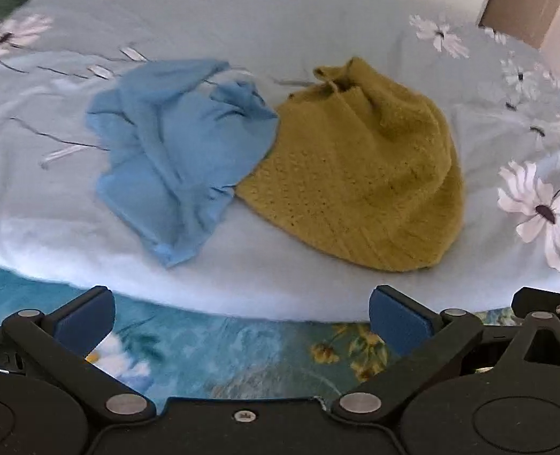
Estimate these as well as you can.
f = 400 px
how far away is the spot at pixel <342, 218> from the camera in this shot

0.427 meters

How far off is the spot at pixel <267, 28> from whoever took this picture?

0.795 meters

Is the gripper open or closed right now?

It is open.

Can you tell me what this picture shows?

A robot gripper is held over a pale floral-patterned bedcover on which a crumpled blue cloth and a mustard-coloured knit lie side by side.

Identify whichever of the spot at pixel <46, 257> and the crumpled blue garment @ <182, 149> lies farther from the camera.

the crumpled blue garment @ <182, 149>

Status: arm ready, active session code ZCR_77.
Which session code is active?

The active session code is ZCR_77.

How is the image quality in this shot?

Fairly soft, with slight blur.

